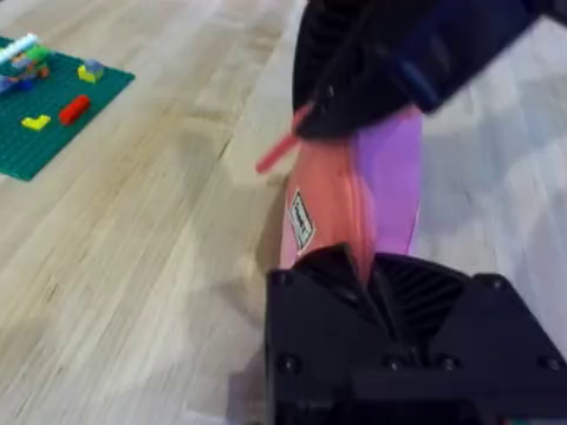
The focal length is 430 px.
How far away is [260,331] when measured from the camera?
260mm

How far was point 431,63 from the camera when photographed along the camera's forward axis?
14.6 cm

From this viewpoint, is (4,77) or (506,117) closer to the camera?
(4,77)

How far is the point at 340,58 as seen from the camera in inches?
6.80

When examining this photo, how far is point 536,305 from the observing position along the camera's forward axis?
0.31 meters

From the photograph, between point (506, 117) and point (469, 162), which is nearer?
point (469, 162)

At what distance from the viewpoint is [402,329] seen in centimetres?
15.0

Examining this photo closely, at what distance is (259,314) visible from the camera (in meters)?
0.27

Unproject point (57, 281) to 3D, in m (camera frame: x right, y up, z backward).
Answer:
(-0.140, -0.043, -0.259)

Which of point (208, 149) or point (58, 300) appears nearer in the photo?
point (58, 300)

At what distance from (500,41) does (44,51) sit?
1.245 ft

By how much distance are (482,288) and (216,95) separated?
1.067 ft

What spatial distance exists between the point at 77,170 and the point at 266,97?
19.4 cm

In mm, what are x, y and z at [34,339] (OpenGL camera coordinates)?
(-140, -71, -234)

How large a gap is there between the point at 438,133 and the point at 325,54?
0.872ft

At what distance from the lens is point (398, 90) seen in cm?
15.5

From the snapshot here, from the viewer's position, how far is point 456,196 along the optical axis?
37.1 cm
